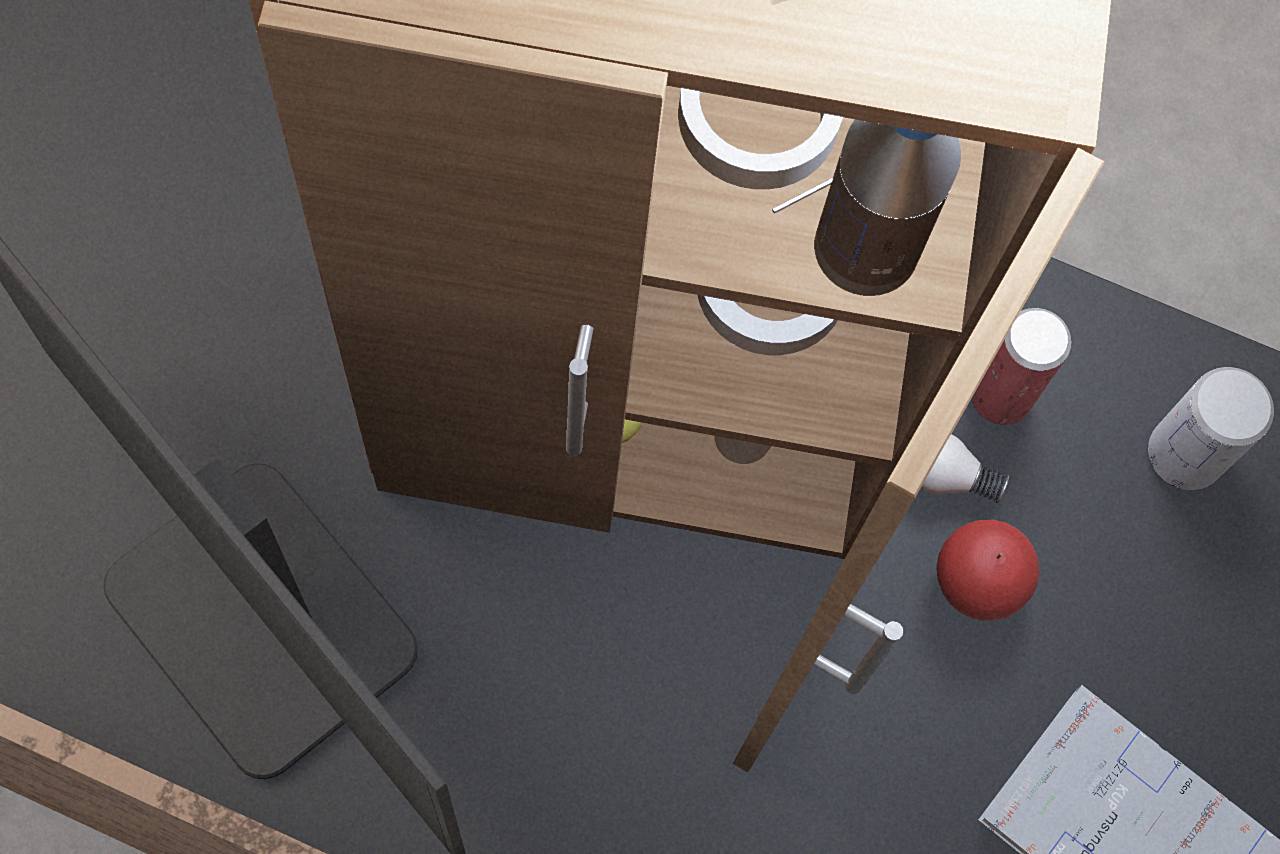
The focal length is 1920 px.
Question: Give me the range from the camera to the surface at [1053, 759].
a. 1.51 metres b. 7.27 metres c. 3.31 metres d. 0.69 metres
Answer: a

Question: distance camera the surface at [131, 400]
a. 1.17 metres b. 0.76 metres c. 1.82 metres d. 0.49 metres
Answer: a

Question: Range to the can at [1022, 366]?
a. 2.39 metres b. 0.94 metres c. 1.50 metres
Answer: c

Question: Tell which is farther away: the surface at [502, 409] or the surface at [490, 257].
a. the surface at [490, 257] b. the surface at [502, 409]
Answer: b

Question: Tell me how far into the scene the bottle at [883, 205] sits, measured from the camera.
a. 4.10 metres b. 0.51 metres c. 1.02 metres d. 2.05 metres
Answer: c

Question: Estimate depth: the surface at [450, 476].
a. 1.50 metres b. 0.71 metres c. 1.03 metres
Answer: a

